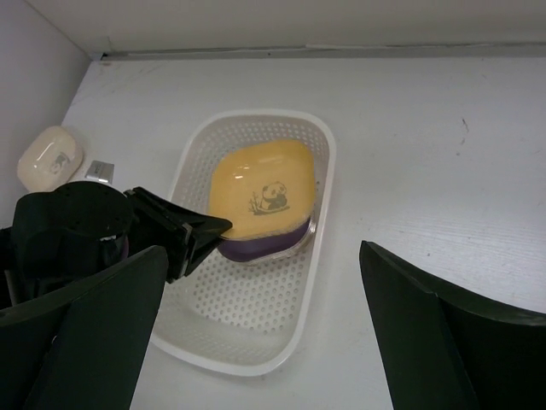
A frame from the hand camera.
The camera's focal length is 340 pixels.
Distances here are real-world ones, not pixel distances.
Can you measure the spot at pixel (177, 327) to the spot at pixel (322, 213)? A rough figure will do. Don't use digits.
twenty-six centimetres

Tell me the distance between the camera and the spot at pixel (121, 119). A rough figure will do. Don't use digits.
seventy-two centimetres

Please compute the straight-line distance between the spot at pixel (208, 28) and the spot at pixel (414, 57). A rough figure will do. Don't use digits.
thirty-nine centimetres

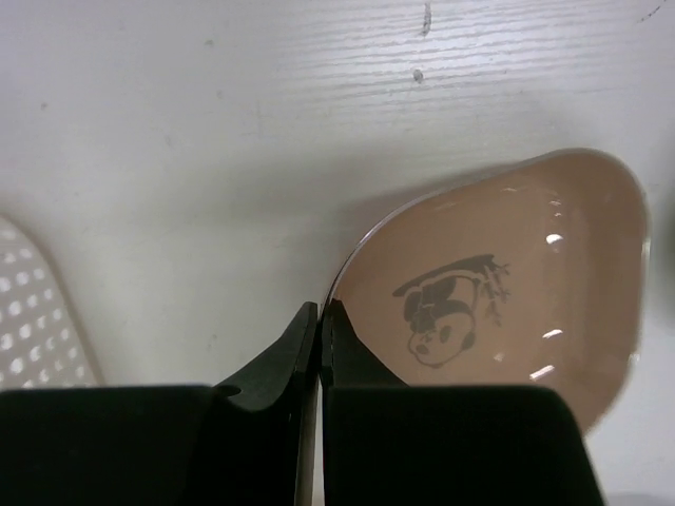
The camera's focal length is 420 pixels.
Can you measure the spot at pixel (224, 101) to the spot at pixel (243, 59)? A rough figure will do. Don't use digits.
two centimetres

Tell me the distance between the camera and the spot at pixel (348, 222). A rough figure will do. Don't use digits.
twenty-one centimetres

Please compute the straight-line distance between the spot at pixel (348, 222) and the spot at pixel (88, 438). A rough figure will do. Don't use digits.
eighteen centimetres

